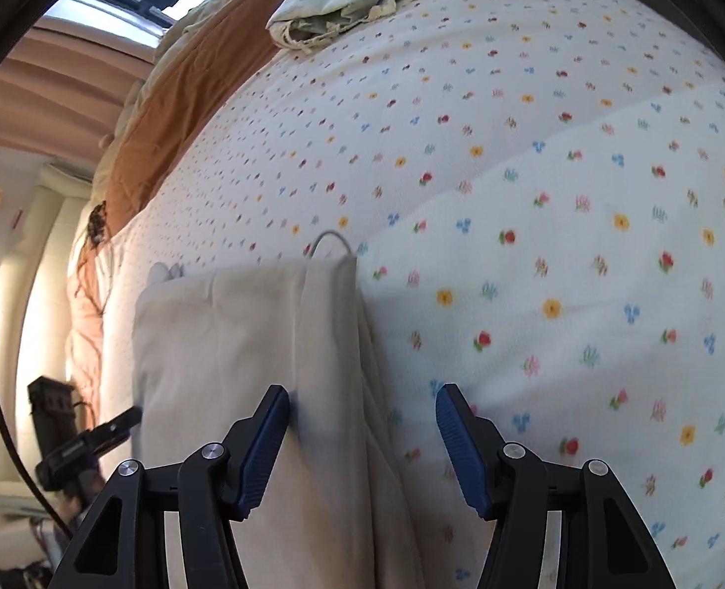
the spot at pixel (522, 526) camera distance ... 1.8 inches
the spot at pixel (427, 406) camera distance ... 4.4 inches
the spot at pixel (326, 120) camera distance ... 8.3 inches
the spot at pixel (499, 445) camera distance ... 2.9 inches
